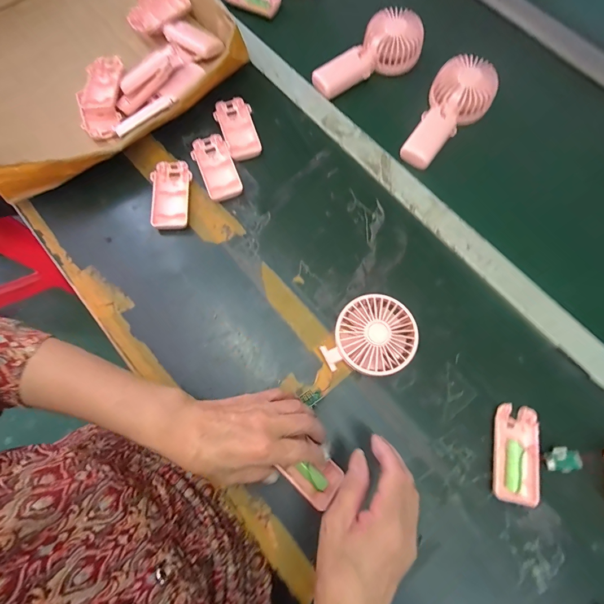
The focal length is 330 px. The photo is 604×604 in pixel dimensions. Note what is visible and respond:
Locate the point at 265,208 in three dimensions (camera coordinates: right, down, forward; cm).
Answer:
(-5.0, -12.6, 45.1)

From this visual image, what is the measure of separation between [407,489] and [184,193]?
42.0 centimetres

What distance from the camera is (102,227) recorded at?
0.437m

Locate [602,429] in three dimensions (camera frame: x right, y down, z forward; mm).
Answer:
(330, 140, 367)

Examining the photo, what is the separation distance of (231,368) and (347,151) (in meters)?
0.344

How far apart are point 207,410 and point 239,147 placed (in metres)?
0.356

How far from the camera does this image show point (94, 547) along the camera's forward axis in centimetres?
21.5

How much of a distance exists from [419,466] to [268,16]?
719 millimetres

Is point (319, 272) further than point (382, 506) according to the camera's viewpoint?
Yes

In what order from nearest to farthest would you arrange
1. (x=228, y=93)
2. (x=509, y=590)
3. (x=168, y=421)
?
(x=168, y=421) < (x=509, y=590) < (x=228, y=93)

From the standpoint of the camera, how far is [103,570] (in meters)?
0.214

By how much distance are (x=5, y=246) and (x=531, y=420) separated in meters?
1.202

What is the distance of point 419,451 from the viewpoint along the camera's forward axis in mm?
367

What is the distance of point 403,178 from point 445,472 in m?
0.370

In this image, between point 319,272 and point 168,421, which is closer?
point 168,421

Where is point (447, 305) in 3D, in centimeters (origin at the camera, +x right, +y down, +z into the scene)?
(18.2, 0.4, 41.8)

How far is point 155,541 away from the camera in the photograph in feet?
0.855

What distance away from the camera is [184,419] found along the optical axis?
0.926ft

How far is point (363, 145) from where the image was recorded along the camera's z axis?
1.580 feet

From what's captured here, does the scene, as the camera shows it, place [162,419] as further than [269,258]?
No

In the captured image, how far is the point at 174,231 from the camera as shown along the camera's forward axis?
43.7 cm

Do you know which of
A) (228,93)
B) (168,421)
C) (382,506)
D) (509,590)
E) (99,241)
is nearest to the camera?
(382,506)

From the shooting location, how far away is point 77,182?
17.53 inches
